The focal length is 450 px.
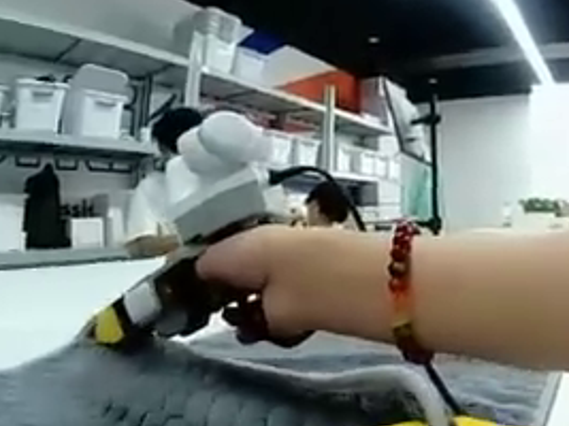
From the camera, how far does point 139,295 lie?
28.5 centimetres

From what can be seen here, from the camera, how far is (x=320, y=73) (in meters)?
4.58

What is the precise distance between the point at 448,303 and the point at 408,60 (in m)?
4.98

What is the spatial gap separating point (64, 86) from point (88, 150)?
0.42m

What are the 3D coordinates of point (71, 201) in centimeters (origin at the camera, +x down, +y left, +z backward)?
(-7.8, 141.7, -271.0)

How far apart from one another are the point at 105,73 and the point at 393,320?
246.4cm

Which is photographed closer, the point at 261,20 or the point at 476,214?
the point at 261,20

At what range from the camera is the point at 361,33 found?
13.474 feet

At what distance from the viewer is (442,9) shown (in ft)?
11.81

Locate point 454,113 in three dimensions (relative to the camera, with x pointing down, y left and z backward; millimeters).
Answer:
(-1300, -2143, -5404)

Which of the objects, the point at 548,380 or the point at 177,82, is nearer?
the point at 548,380

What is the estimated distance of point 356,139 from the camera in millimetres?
4524

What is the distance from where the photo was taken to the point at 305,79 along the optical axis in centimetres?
437.5

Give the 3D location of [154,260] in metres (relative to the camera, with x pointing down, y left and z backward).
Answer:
(0.132, 0.386, -1.274)

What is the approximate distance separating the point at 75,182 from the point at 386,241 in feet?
9.57

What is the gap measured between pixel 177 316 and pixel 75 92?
2.27 meters

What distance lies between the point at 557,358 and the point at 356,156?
164.34 inches

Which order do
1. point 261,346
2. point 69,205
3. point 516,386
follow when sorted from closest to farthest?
1. point 516,386
2. point 261,346
3. point 69,205

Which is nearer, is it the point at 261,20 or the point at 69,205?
the point at 69,205

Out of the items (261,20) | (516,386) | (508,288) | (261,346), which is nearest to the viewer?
(508,288)

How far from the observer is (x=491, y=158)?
5042mm

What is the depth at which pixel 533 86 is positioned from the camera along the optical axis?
4.78 m

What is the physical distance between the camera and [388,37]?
13.775 feet
